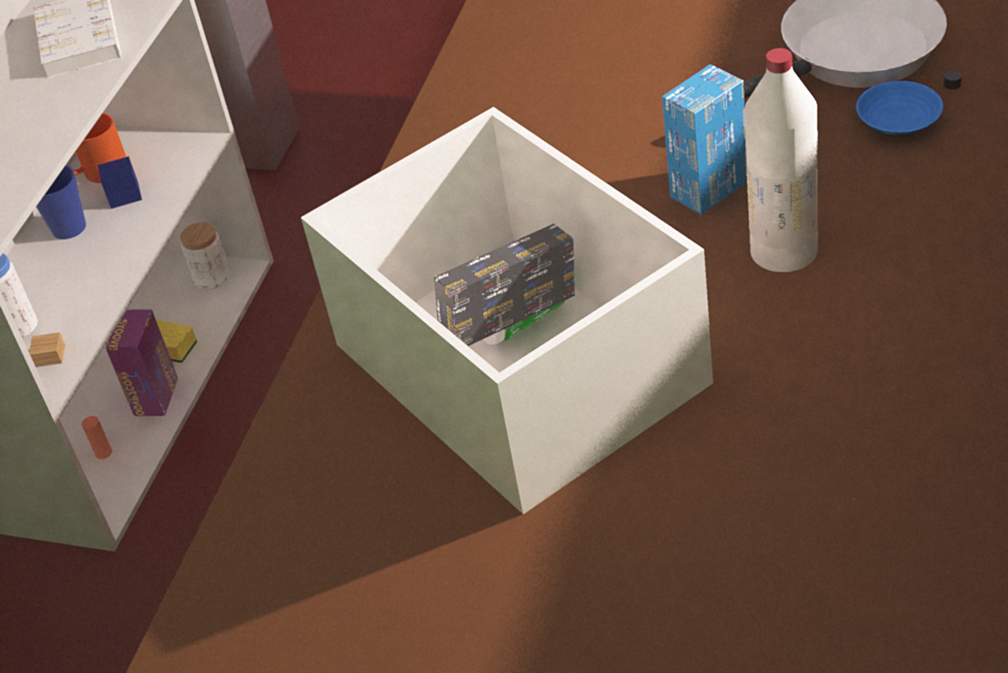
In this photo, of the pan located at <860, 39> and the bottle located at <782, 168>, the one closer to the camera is the bottle.
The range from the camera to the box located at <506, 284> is 2.06 m.
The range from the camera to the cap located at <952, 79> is 2.43 m.
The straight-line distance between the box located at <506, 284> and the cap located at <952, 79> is 0.80 m.
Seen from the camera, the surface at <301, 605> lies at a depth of 1.93 m.
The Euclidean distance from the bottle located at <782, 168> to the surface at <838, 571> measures 0.52 m.
